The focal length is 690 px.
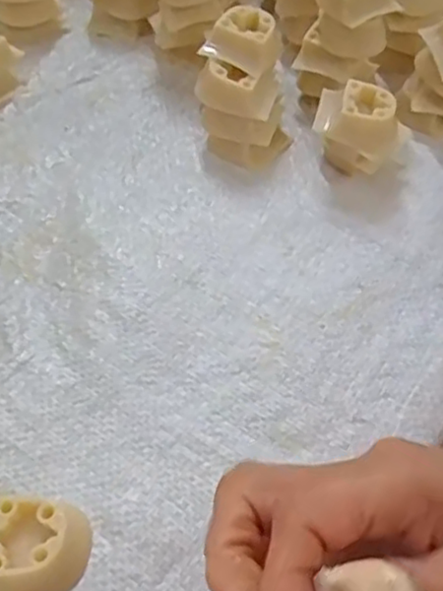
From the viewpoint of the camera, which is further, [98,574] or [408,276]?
[408,276]

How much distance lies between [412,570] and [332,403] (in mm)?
132

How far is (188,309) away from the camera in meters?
0.343

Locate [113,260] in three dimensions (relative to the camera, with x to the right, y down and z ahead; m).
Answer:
(-0.056, -0.018, 0.360)

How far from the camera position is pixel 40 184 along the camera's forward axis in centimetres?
39.8

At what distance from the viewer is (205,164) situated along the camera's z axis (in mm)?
409

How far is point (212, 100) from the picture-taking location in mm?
388

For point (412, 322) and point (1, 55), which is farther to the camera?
point (1, 55)

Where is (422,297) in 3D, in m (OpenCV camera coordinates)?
(0.103, 0.001, 0.347)

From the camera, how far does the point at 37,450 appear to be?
0.297m

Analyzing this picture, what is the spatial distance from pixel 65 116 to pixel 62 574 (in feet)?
0.926

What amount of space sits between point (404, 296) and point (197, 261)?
0.109m

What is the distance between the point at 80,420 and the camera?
306mm

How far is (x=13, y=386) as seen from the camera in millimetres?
314

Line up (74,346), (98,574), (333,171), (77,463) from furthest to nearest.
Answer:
(333,171) > (74,346) > (77,463) > (98,574)

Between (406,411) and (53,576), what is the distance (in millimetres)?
163

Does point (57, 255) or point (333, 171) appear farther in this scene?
point (333, 171)

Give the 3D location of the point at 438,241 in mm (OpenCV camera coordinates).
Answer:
(117, -29, 366)

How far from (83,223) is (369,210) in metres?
0.159

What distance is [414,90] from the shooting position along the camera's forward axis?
1.363 feet

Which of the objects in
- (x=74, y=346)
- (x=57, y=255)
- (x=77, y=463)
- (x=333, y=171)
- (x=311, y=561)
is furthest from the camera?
(x=333, y=171)

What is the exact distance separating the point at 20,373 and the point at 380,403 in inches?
6.52

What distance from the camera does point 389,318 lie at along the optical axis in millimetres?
340
